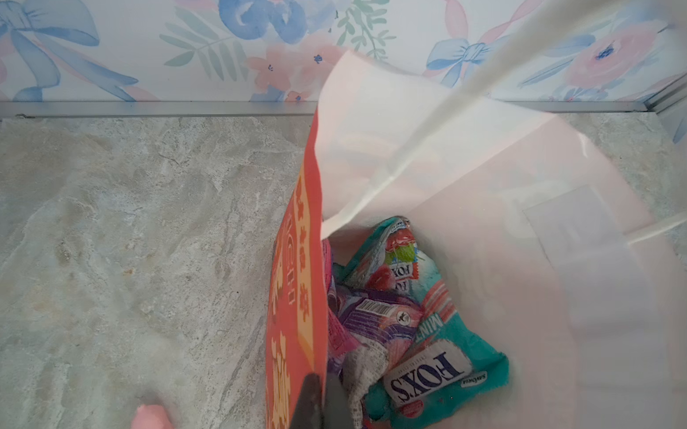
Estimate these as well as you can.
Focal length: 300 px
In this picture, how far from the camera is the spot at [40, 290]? Around 29.0 cm
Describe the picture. A red paper bag with a pale inside and white cord handles stands open on a marbled grey surface, holding colourful packets, with a floral-patterned wall behind it.
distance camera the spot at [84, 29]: Around 31.6 cm
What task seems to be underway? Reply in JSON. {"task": "putting packets into or taking them out of a paper bag"}
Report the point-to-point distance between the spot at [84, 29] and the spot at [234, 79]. Around 16.6 cm
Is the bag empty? No, there are colourful packets inside it.
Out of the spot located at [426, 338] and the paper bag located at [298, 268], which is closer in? The paper bag
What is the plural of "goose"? Geese
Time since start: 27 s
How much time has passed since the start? 27 seconds have passed since the start.
